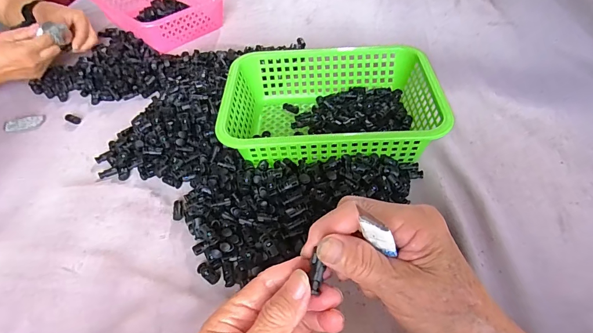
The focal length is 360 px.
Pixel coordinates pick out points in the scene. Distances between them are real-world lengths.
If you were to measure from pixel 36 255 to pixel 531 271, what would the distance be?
0.554 metres

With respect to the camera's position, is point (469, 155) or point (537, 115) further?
point (537, 115)

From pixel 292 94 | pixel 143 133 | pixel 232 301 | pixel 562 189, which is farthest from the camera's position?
pixel 292 94

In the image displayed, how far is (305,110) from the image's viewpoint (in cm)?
58.8

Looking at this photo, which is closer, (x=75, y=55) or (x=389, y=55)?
(x=389, y=55)

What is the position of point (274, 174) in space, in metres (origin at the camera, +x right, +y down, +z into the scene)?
(-0.027, 0.011, 0.445)

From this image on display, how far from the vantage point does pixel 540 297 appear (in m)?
0.359

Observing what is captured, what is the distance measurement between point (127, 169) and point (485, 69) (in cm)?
64.0

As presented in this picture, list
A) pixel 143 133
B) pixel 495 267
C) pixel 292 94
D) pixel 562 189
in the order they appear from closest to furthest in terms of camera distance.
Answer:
pixel 495 267
pixel 562 189
pixel 143 133
pixel 292 94

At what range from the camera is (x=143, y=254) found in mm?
421

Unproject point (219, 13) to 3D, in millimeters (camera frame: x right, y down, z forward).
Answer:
(-173, -343, 814)

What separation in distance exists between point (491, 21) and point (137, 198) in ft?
2.654

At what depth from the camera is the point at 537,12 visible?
813 mm

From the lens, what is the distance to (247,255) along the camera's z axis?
1.296 ft

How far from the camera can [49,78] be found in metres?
0.715

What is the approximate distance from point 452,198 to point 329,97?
25.8cm

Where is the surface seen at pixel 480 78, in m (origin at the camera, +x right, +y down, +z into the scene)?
(0.330, -0.158, 0.634)

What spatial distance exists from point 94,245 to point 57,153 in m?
0.229

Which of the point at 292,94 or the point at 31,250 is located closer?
the point at 31,250

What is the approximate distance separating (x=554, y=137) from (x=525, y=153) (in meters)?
0.061

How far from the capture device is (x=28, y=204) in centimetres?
49.0

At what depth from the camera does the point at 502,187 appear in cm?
45.5

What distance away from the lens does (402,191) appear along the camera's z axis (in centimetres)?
45.0
